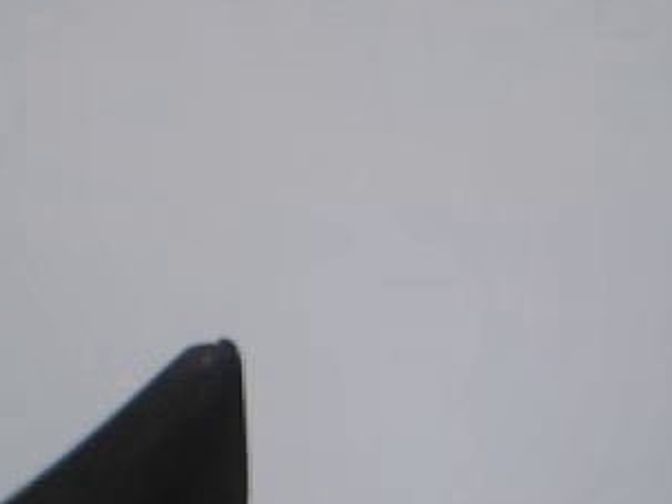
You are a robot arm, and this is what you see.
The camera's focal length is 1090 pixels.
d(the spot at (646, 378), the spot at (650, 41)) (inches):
6.5
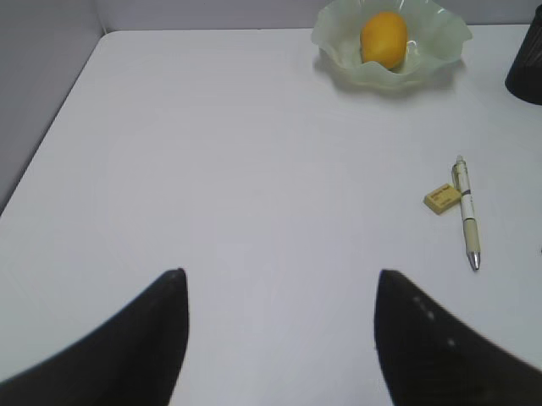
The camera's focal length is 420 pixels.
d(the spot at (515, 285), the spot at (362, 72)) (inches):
12.4
